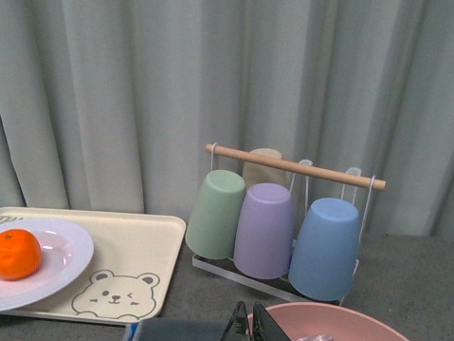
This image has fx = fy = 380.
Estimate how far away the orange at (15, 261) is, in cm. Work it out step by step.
Real size ≈ 7.3 cm
Edge pixels: (5, 232), (21, 279)
Apparent size = √((21 - 5)² + (279 - 232)²) = 50 px
Depth = focal length × real size / apparent size = 380 × 7.3 / 50 = 55.5 cm
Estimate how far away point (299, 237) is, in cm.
45.5
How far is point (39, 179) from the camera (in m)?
0.69
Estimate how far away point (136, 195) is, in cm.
70.7
